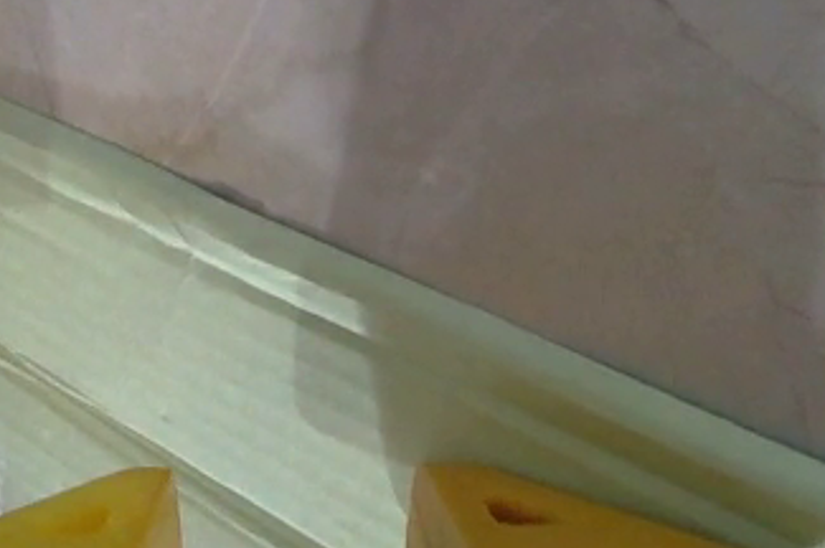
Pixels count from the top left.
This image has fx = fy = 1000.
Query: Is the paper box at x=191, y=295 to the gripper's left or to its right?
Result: left
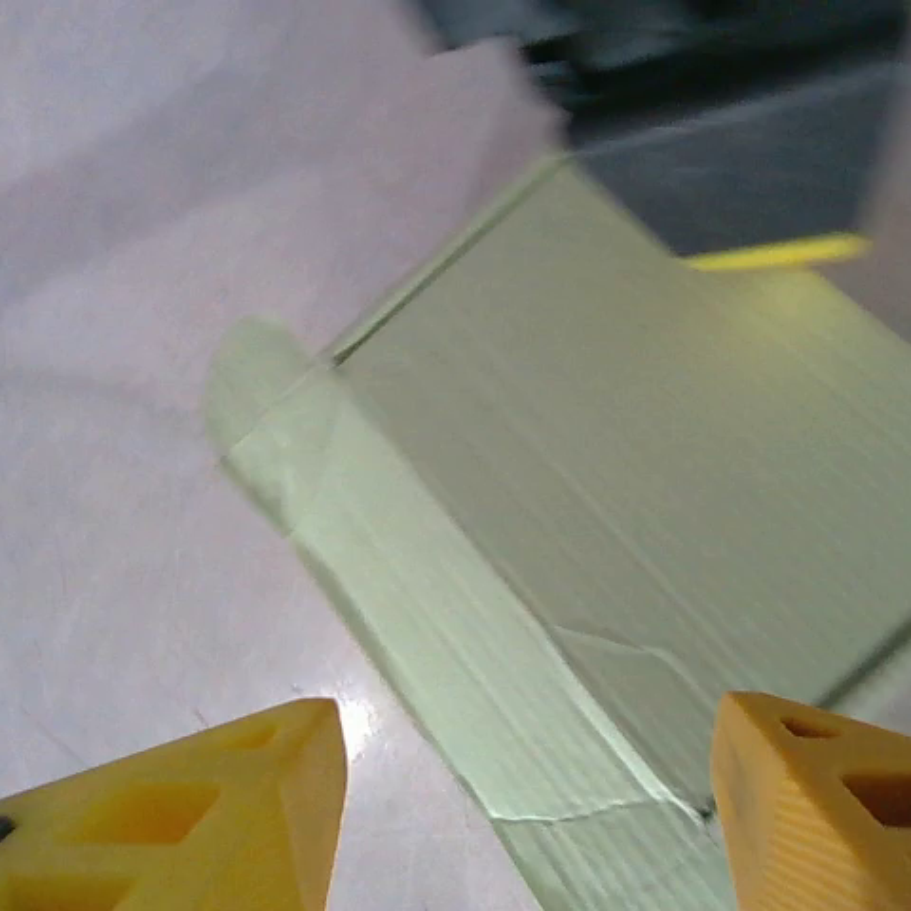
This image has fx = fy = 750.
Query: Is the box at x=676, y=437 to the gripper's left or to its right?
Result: right
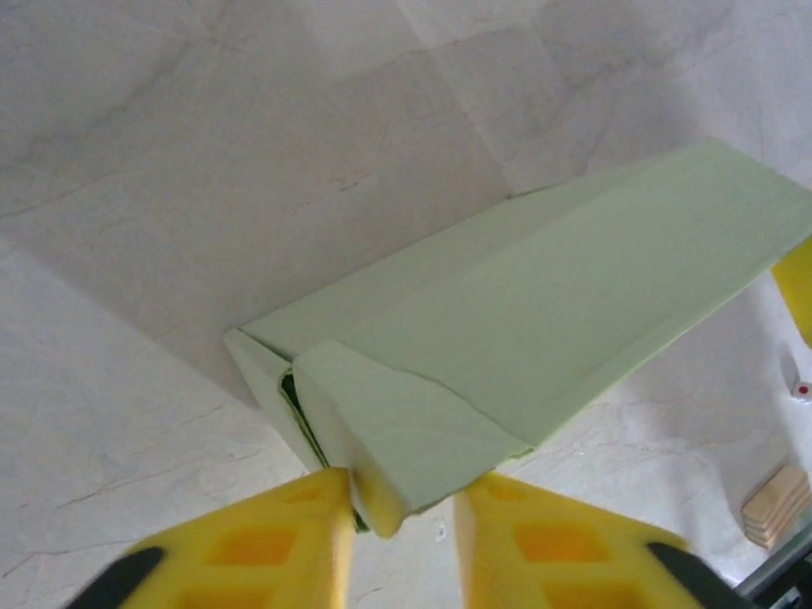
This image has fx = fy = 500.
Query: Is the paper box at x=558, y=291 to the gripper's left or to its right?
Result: right
